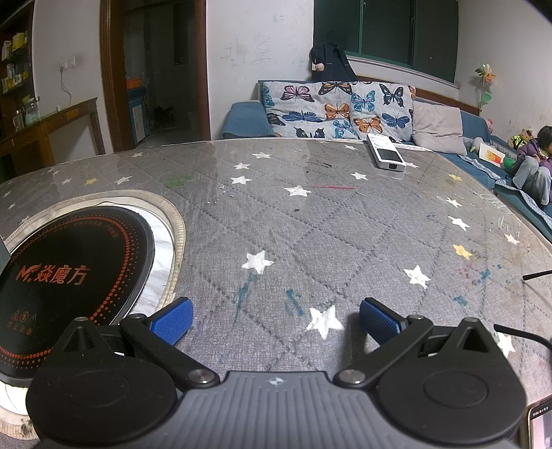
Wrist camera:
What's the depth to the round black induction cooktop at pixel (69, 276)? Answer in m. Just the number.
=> 0.18
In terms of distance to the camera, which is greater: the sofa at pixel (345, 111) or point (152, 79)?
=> point (152, 79)
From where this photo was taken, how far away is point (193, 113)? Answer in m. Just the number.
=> 3.02
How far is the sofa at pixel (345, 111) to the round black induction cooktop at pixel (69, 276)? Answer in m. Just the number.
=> 1.80
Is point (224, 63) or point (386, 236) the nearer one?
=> point (386, 236)
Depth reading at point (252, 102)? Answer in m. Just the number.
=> 1.53
